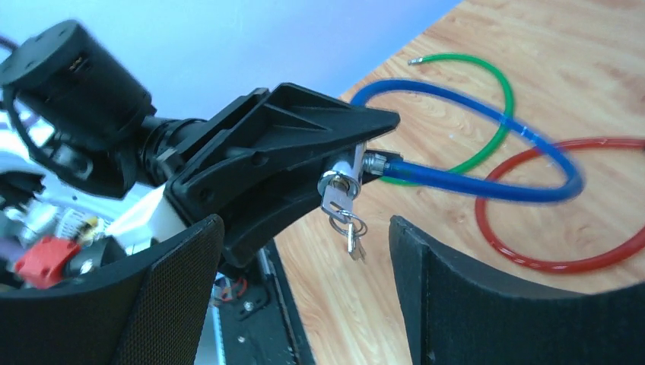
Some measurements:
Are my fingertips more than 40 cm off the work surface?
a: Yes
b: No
b: No
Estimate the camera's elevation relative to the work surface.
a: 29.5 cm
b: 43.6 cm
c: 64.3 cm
b: 43.6 cm
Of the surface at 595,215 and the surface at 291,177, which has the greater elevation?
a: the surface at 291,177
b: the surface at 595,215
a: the surface at 291,177
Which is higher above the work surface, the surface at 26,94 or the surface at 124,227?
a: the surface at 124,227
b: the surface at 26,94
b: the surface at 26,94
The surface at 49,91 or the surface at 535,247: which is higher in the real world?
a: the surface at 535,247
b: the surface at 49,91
b: the surface at 49,91
